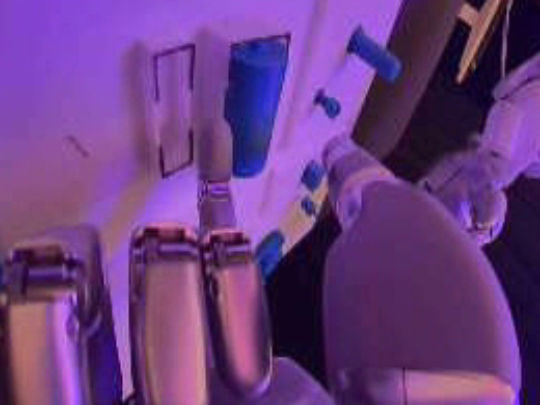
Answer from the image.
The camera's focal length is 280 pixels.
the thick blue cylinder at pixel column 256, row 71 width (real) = 2.6 cm.
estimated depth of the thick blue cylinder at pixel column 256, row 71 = 12.0 cm.
